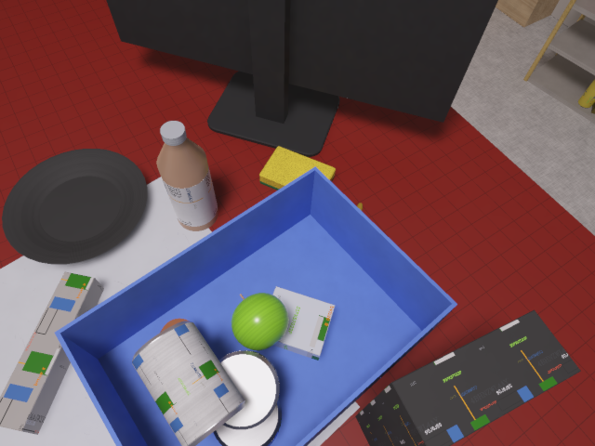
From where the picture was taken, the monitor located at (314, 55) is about 694 mm away.
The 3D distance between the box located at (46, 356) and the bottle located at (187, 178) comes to 283 mm.
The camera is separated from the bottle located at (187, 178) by 579 mm.
